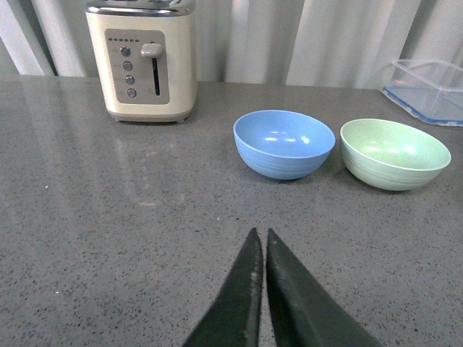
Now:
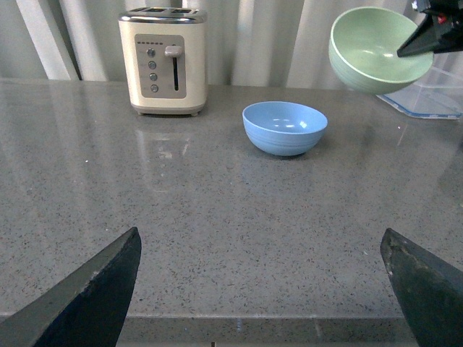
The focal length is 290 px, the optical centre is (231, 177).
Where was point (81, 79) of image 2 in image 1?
[56, 75]
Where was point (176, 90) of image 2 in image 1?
[158, 95]
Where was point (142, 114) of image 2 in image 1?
[119, 121]
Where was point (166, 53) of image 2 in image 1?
[142, 52]
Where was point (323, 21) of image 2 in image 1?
[329, 10]
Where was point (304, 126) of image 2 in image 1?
[307, 141]
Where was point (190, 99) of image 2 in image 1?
[174, 105]
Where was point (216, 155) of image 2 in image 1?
[202, 176]
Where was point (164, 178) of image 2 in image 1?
[137, 211]
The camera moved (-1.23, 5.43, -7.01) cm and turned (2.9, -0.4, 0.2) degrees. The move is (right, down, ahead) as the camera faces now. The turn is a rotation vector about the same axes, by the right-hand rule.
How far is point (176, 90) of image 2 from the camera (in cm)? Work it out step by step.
Match in image 1: (158, 95)
Lens distortion: small
Corrected for the turn = (158, 95) rotated by (-2.9, 0.4, -0.2) degrees = (161, 111)
Parallax in y = 111 - 90 = 21 px
Pixels from centre = 111 - 177 = -66 px
Depth = (focal length × move down - pixels from centre × move ahead) / parallax = (290 × 5.43 - (-66) × (-7.01)) / 21 = (1574.7 - 462.66) / 21 = 1112.04 / 21 = 53.0 cm
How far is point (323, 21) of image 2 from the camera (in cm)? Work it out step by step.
Match in image 1: (329, 10)
Lens distortion: small
Corrected for the turn = (329, 10) rotated by (-2.9, 0.4, -0.2) degrees = (328, 28)
Parallax in y = 28 - 21 = 7 px, too small to triangulate
Depth ≈ 70.8 cm
